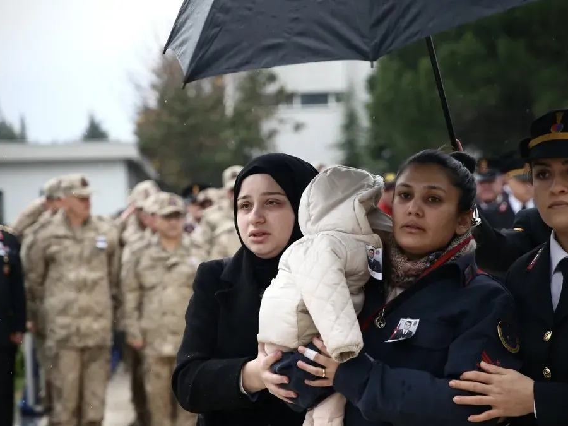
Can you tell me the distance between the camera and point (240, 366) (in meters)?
3.01

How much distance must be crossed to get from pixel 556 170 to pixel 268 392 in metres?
1.23

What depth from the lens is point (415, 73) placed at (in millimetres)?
22291

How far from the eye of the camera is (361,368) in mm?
2586

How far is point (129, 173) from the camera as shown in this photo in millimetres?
28705

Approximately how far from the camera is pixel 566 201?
270 centimetres

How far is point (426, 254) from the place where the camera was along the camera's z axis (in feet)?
8.97

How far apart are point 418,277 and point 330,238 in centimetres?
30

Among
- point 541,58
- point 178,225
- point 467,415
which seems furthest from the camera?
point 541,58

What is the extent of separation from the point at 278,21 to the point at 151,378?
553 cm

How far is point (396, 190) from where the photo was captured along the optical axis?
9.23 feet

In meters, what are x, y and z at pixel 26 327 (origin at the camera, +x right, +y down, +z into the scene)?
(-2.28, 1.02, 7.79)

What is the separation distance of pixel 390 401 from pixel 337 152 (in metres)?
40.1

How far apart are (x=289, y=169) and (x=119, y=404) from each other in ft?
24.2

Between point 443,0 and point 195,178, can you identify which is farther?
point 195,178

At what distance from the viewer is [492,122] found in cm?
2114

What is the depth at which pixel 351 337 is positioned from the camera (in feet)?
8.42

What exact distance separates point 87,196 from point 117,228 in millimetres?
487

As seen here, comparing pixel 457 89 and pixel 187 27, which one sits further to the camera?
pixel 457 89

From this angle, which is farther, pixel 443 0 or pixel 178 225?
pixel 178 225

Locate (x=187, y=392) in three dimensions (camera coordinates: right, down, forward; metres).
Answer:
(-0.34, 0.64, 3.12)

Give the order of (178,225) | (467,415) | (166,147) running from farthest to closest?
1. (166,147)
2. (178,225)
3. (467,415)

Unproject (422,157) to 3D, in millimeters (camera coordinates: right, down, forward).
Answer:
(441, -177, 2784)
